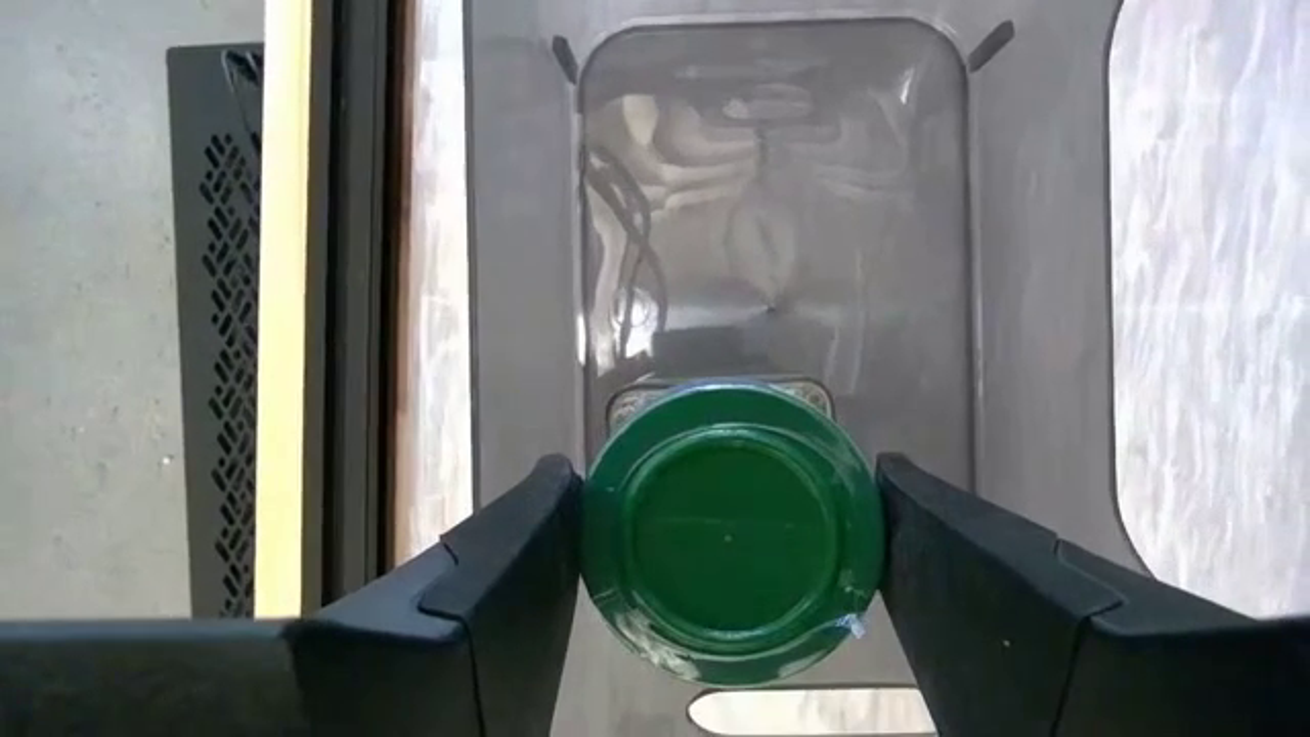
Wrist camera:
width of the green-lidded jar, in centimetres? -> 4.3cm.
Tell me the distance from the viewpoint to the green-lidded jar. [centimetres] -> 9.3cm.
